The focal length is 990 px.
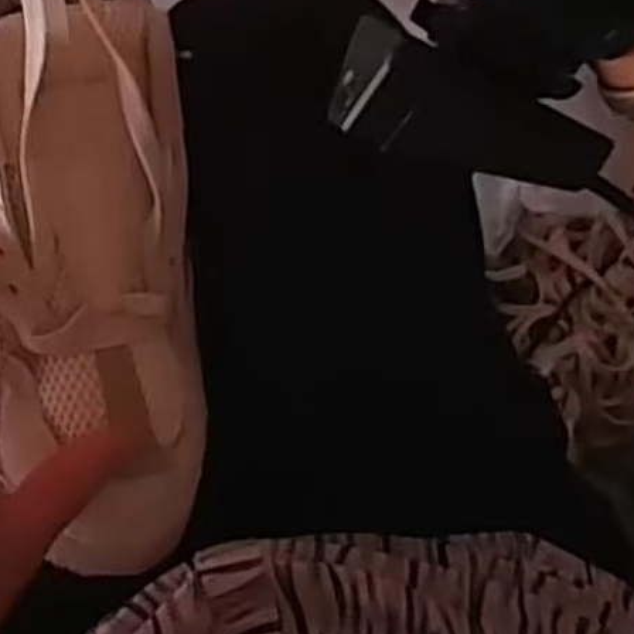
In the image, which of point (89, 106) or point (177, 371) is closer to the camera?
point (89, 106)

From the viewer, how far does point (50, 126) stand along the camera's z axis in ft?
1.102

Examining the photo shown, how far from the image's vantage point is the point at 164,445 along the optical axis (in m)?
0.368

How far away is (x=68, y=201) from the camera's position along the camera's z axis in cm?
34.3

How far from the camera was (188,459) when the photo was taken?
0.387m

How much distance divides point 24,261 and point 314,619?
172mm

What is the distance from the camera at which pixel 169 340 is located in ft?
1.250

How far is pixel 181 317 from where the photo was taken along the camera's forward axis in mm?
396

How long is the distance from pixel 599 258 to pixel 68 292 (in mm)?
532

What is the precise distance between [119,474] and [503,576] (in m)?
0.161

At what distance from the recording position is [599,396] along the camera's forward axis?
2.585 ft

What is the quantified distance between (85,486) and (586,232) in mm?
550

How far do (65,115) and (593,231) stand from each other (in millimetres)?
541

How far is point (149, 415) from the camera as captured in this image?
36.4cm

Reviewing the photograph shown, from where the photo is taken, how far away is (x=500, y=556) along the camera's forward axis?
409 millimetres

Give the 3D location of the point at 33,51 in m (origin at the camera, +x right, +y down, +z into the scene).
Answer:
(-0.091, -0.085, 0.318)

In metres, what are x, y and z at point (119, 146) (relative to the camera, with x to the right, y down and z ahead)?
(-0.070, -0.060, 0.350)

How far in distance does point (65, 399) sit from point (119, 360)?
0.025 m

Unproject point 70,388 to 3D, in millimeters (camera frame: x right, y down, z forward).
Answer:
(-91, 26, 360)
